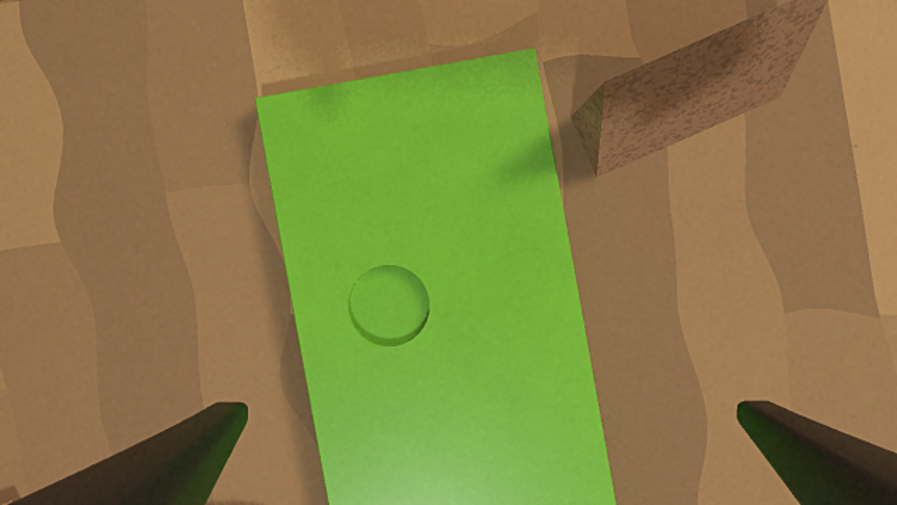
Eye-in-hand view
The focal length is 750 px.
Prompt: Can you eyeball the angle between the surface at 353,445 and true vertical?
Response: 90°

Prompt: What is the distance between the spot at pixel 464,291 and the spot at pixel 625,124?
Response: 9 cm

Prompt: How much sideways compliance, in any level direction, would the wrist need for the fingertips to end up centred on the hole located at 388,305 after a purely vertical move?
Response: 3 cm

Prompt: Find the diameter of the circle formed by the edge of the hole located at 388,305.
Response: 3 cm

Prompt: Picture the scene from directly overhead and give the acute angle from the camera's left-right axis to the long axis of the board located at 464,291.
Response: 80°

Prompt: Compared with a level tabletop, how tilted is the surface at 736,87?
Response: 67°

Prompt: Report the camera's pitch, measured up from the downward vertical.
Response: 1°

